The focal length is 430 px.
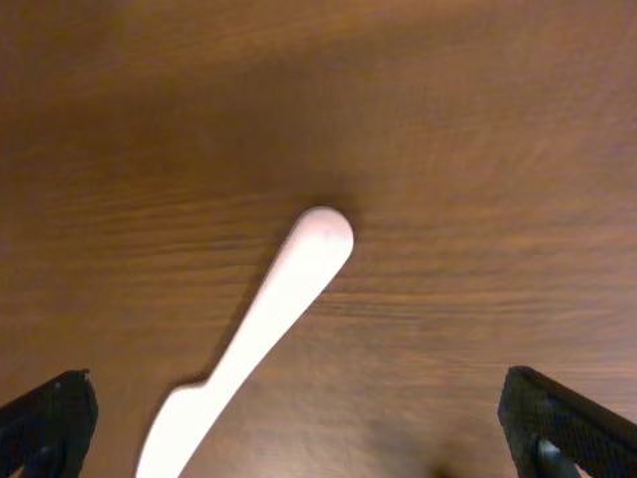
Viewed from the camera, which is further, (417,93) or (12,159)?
(12,159)

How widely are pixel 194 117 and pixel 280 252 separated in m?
0.065

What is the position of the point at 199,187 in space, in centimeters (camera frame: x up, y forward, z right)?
(2.1, 17.4, -4.9)

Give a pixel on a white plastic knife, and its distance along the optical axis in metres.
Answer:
(272, 312), 0.168 metres

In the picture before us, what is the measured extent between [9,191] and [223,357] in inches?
5.55

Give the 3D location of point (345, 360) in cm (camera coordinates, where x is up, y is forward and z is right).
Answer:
(-4.6, 16.2, 1.0)

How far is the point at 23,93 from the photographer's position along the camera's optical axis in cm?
19.8

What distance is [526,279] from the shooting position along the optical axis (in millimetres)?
140

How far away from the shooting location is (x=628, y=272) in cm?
13.1

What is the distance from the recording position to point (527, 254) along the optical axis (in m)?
0.139

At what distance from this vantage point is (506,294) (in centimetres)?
14.2

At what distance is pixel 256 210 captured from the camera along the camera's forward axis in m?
0.167

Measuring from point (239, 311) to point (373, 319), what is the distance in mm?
55

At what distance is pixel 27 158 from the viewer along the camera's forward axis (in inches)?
7.98

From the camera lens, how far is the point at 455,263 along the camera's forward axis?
0.146 metres

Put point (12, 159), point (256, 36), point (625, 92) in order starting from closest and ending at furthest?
point (625, 92) → point (256, 36) → point (12, 159)

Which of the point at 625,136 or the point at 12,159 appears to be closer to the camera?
the point at 625,136

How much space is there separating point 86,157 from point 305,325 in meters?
0.125
